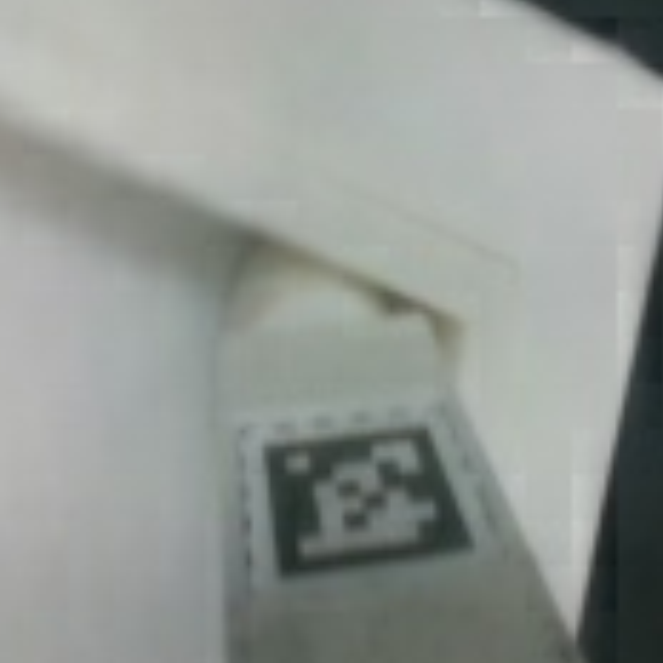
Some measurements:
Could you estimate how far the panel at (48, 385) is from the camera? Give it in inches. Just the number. 6.4
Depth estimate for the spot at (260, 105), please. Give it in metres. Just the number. 0.128
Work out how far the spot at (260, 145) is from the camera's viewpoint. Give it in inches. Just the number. 5.1
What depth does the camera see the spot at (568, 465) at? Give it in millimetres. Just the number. 140
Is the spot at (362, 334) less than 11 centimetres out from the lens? No
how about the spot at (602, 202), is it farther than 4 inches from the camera Yes
